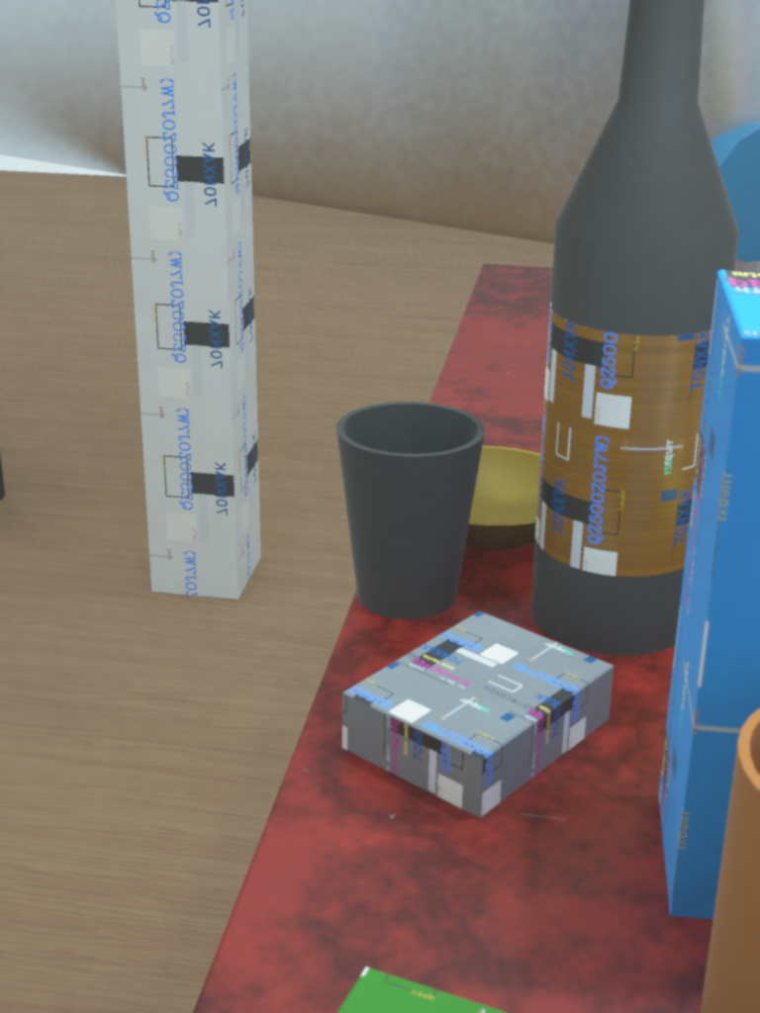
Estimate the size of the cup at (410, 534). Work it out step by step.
Physical size ≈ 10.4 cm
Opposite edges: (410, 402), (410, 618)
Apparent size = 618 - 402 = 216 px
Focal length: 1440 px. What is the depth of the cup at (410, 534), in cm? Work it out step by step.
Depth = focal length · physical size / apparent size = 1440 · 10.4 / 216 = 69.3 cm
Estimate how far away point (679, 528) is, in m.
0.62
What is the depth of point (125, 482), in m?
2.67
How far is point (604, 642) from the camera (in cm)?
64.4
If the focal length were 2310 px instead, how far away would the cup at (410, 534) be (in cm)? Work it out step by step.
Depth = focal length · physical size / apparent size = 2310 · 10.4 / 216 = 111.2 cm
